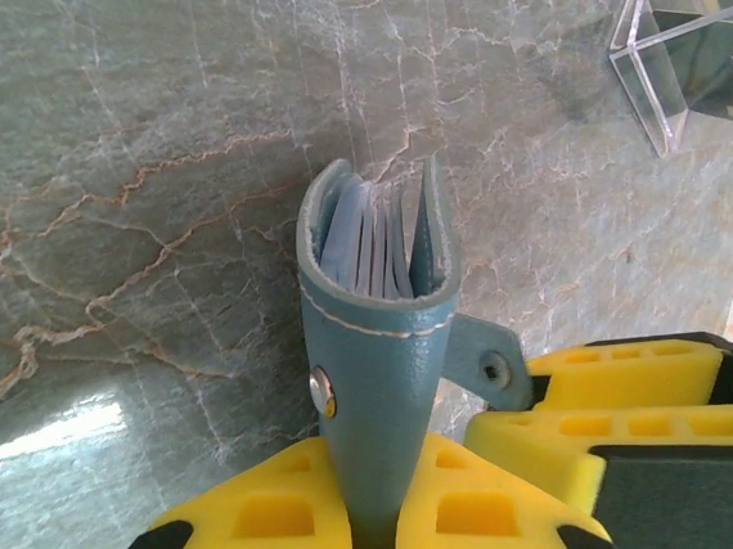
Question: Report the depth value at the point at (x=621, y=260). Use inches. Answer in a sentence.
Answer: The point at (x=621, y=260) appears at a camera distance of 11.4 in.

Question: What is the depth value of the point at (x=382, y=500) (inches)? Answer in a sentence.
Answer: From the viewpoint of this photo, the point at (x=382, y=500) is 2.6 in away.

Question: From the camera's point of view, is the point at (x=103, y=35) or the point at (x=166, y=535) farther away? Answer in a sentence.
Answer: Between the point at (x=103, y=35) and the point at (x=166, y=535), the one that lies farther from the camera is the point at (x=103, y=35).

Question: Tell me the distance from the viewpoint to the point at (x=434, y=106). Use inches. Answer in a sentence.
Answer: Judging by eye, the point at (x=434, y=106) is 6.0 in from the camera.

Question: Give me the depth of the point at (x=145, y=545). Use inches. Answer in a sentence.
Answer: From where the picture was taken, the point at (x=145, y=545) is about 2.3 in away.

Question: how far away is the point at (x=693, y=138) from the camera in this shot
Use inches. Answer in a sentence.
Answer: The point at (x=693, y=138) has a depth from the camera of 12.9 in.

